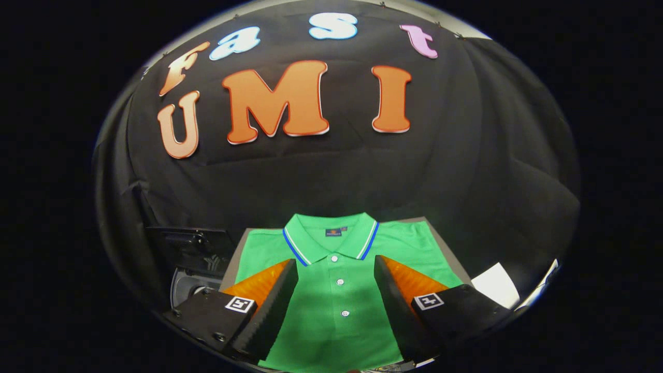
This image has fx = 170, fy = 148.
Prompt: What's the additional depth of the surface at x=239, y=176 compared with the surface at x=327, y=71 (mm)? Just the number.
Response: 153

Prompt: Are the camera and the surface at x=328, y=96 less than 720 mm apart? (yes/no)
Response: Yes

Prompt: If you stretched a string from the surface at x=327, y=71 straight to the surface at x=389, y=117, how long would it be (mm)? Just the number.
Response: 261

Prompt: Please tell me whether the surface at x=335, y=83 or the surface at x=389, y=117 is farther from the camera.
Response: surface at x=389, y=117

Prompt: What distance is the surface at x=390, y=215 from the camera at (mm)? Just the number.
Response: 687

Prompt: What depth does the camera see the surface at x=258, y=196 at (mm)? Just the number.
Response: 573

